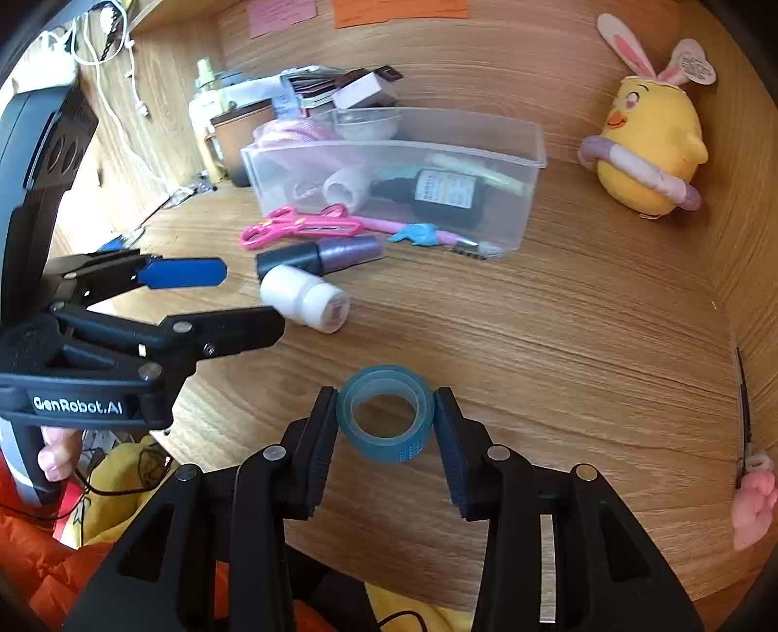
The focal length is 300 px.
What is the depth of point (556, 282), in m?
0.181
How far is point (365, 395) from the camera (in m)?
0.124
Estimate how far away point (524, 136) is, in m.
0.248
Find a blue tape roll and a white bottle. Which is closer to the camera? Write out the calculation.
Blue tape roll: pixel (384, 378), depth ≈ 12.2 cm
White bottle: pixel (301, 297), depth ≈ 15.6 cm
Compare the depths: 12.2 < 15.6
Closer: blue tape roll
